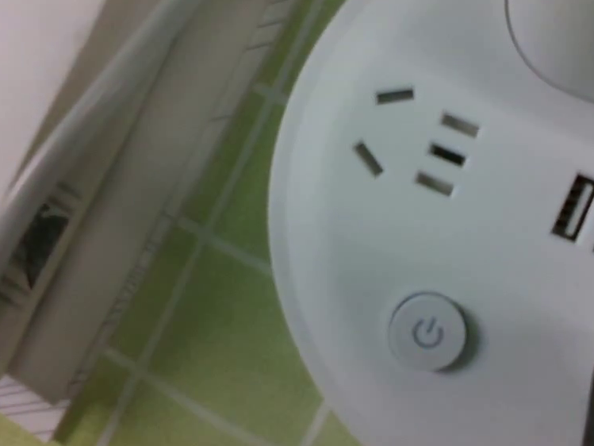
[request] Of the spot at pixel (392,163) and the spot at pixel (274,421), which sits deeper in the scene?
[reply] the spot at pixel (274,421)
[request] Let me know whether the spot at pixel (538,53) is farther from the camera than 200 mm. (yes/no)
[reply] no
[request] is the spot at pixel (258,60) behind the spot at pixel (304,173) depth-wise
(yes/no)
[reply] yes
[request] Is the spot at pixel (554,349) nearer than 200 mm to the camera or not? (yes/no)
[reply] yes
